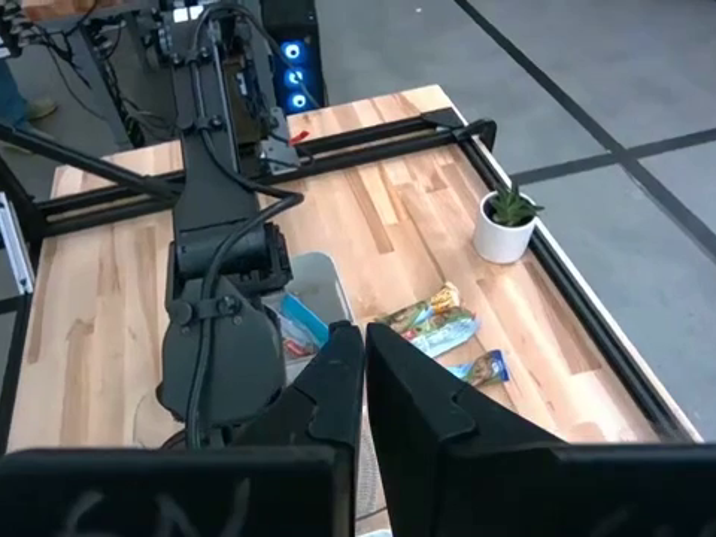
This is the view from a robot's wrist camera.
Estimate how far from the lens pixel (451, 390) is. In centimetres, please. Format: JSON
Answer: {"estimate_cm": 7.6}
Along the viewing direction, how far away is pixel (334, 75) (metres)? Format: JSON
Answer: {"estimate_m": 2.630}
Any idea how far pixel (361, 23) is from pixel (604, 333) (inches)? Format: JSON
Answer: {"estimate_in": 114.3}
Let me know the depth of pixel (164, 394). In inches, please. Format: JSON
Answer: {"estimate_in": 9.6}
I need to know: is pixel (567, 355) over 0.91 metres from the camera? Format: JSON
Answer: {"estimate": false}
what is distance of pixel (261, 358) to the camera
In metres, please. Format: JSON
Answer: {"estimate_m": 0.251}
